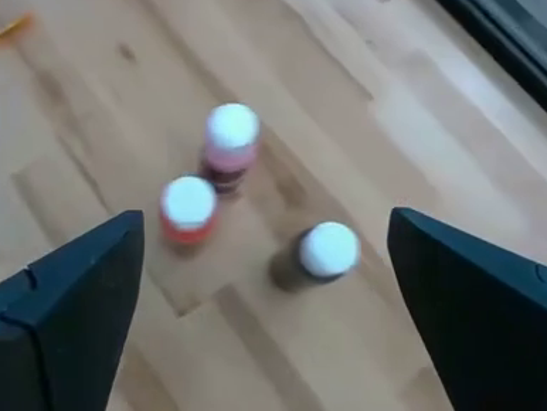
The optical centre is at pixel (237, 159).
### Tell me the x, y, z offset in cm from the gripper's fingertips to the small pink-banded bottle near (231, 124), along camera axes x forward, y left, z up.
(15.1, 1.2, 3.5)

